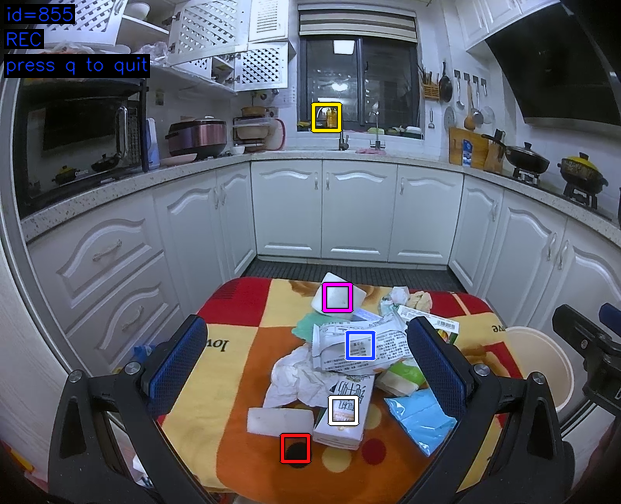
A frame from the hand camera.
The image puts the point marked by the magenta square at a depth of 33.5 centimetres.
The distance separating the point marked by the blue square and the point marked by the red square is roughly 13.9 centimetres.
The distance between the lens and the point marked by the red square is 18.6 centimetres.
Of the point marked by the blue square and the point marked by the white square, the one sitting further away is the point marked by the blue square.
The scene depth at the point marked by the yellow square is 170.6 centimetres.
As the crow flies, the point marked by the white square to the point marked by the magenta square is 16.7 centimetres.
